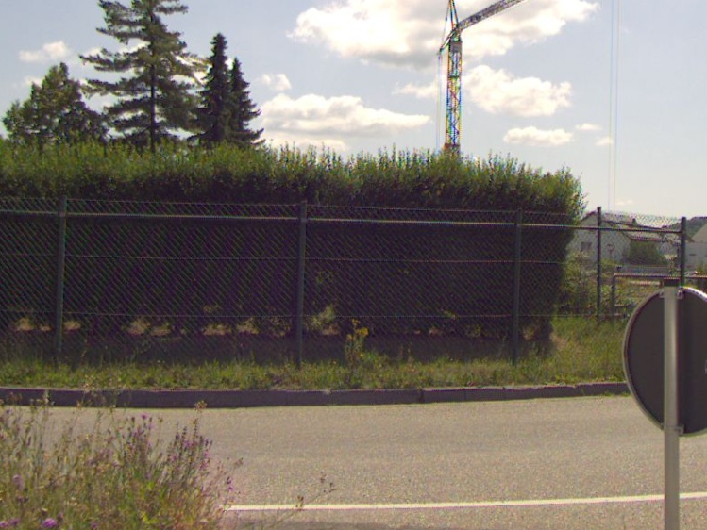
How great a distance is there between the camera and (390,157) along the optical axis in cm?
1297

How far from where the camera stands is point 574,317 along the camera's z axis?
15.5m

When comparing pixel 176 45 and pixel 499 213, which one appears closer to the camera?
pixel 499 213

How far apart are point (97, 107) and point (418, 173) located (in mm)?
48645

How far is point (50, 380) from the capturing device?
9.89m

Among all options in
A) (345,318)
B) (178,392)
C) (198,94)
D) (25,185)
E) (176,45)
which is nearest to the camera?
(178,392)

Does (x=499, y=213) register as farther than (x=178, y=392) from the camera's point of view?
Yes

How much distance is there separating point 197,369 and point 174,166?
3.06 meters

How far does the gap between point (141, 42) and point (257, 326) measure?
46.0 m

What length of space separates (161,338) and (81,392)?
222 centimetres

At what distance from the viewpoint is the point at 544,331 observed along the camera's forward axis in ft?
46.8

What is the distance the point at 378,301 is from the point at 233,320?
207 centimetres

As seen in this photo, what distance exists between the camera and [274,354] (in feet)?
36.9

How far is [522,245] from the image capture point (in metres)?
14.1

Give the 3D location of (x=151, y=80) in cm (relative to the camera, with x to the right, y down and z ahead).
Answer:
(-1305, -1149, 5936)

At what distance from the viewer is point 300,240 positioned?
1260cm

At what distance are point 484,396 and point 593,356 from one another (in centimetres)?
295

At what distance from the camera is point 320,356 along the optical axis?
11.3m

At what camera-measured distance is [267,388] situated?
10.2 m

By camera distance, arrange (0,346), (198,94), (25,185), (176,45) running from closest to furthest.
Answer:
(0,346) < (25,185) < (198,94) < (176,45)

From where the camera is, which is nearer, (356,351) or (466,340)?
(356,351)

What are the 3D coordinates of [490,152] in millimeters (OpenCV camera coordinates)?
(1985, -1578, 13540)

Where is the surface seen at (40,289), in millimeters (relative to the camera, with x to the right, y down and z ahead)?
(-4246, 315, 12466)
